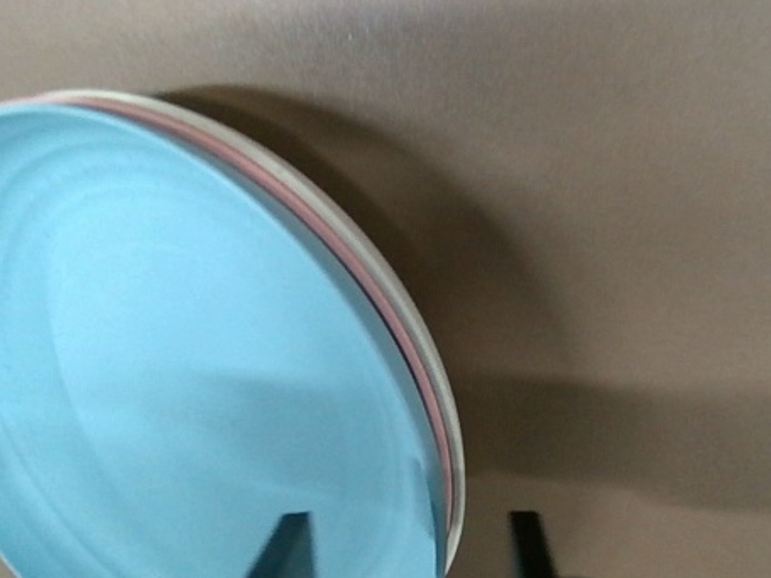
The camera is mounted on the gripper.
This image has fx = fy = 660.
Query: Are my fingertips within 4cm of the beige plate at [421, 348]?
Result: No
